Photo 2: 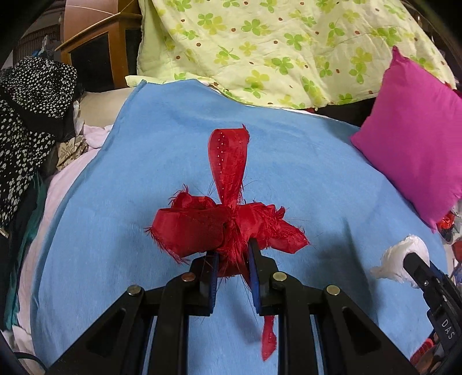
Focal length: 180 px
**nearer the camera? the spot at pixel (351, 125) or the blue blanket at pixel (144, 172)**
Looks like the blue blanket at pixel (144, 172).

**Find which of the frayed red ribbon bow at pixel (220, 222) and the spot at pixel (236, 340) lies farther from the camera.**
the spot at pixel (236, 340)

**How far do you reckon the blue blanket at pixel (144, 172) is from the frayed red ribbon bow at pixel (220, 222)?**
About 0.258 metres apart.

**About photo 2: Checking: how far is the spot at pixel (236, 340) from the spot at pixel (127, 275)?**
Around 0.152 metres, point to point.

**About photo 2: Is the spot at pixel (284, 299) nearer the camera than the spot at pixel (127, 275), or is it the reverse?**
The spot at pixel (284, 299) is nearer.

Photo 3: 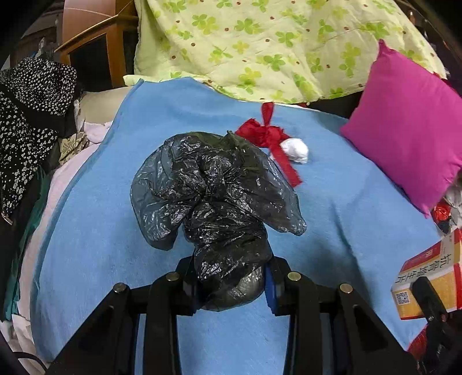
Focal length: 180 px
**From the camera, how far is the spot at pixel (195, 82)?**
About 0.475 metres.

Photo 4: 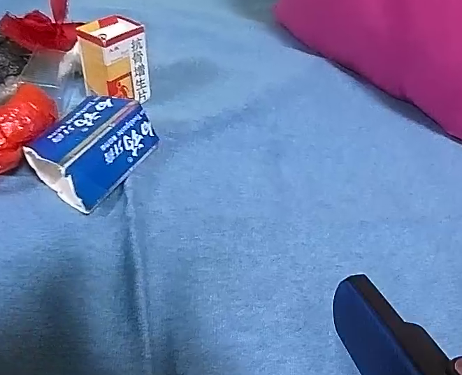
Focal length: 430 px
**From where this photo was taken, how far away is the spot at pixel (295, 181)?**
Roughly 0.355 metres.

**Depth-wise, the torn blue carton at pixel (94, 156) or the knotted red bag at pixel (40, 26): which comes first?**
Going with the torn blue carton.

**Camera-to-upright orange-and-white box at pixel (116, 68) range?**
Approximately 0.363 metres.

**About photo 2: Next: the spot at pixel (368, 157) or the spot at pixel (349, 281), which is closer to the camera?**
Closer: the spot at pixel (349, 281)

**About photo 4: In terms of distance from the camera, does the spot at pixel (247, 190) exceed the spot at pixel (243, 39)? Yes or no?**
No

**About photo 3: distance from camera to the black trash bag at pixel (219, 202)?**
I'd say 0.093 metres.

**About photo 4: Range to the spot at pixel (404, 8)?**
Roughly 0.373 metres.

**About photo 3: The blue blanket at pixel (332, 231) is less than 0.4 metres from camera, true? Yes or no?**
Yes

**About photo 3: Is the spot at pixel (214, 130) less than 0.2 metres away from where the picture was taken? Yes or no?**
No

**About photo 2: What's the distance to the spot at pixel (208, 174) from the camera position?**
Roughly 0.301 metres.

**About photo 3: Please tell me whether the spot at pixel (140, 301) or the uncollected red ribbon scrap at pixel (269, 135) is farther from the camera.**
the uncollected red ribbon scrap at pixel (269, 135)

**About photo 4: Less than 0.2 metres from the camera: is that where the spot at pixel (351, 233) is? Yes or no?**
No

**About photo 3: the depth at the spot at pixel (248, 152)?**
Maybe 0.107 metres.

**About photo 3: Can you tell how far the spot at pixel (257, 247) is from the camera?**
Around 0.092 metres.

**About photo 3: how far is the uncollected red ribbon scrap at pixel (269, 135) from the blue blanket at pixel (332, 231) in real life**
Around 0.213 metres, point to point.

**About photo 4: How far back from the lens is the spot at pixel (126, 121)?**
Roughly 0.320 metres from the viewpoint.

